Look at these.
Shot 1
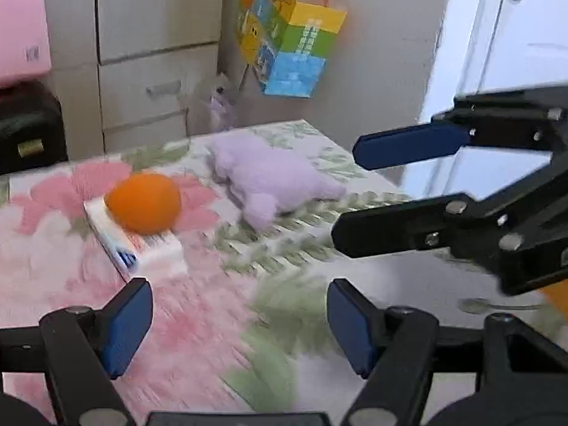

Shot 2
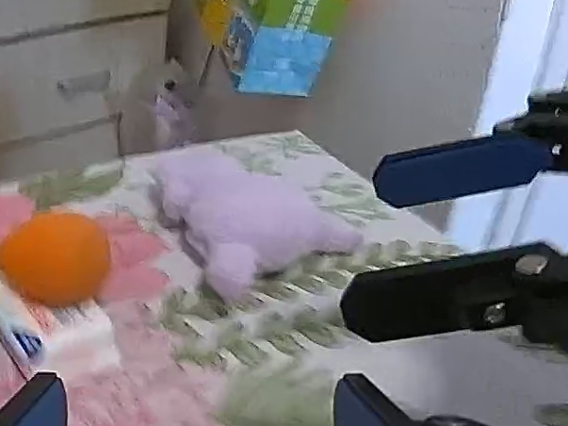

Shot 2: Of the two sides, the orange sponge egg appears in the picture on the left.
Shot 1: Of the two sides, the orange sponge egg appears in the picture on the left.
